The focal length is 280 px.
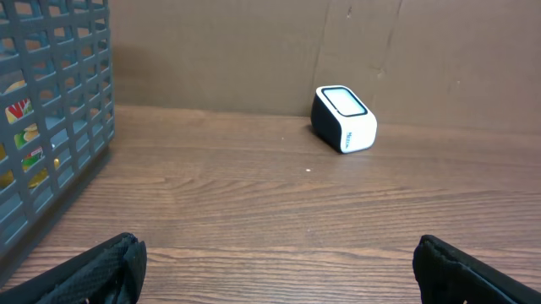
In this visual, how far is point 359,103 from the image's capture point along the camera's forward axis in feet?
1.753

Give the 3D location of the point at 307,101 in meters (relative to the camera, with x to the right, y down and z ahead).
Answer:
(0.082, -0.117, 0.630)

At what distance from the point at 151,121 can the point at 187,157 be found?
0.156 meters

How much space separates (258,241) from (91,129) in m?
0.239

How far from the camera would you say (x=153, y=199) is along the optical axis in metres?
0.348

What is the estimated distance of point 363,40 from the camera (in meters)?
0.567

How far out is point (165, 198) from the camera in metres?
0.354

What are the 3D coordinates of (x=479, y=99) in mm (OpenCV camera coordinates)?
(500, -128, 652)

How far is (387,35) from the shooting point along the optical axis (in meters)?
0.564

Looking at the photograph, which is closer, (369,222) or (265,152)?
(369,222)

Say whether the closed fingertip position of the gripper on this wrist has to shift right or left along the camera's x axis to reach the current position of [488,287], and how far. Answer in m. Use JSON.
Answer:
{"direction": "right", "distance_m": 0.051}

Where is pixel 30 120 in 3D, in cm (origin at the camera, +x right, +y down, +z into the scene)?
(-19.8, -2.7, 22.4)

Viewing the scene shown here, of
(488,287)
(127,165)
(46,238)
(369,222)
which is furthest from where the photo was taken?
(127,165)

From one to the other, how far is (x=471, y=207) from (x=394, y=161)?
0.137 metres

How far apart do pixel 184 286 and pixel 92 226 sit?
13.3 cm

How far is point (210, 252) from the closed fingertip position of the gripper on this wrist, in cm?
21.8

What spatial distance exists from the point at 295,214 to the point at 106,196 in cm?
24.2

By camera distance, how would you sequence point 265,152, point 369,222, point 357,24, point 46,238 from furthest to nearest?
point 357,24 → point 265,152 → point 369,222 → point 46,238

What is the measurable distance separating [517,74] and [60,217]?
2.961ft

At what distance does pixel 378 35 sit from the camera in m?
0.563

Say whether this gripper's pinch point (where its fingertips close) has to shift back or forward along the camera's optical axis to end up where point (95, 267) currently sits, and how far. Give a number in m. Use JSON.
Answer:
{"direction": "back", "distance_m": 0.024}

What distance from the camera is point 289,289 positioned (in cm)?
26.4

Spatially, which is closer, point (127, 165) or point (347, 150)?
point (127, 165)

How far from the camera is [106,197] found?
0.343 metres

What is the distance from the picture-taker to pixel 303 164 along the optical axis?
463 mm

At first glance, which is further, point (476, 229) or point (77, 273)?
point (476, 229)

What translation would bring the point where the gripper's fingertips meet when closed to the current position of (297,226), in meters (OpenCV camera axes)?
(0.033, 0.057, 0.242)
